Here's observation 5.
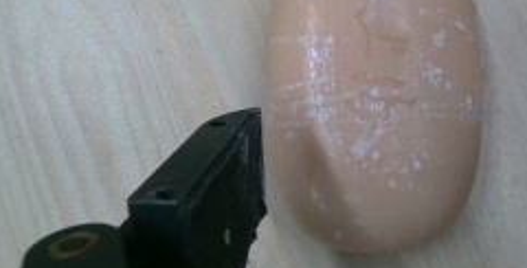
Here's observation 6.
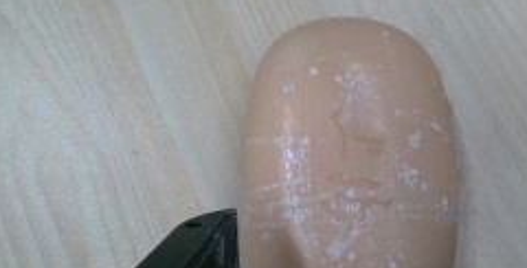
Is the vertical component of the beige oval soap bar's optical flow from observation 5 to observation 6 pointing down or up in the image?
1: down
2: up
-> 1
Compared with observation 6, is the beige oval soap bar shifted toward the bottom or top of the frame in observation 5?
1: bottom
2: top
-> 2
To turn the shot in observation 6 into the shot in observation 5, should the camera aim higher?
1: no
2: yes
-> 1
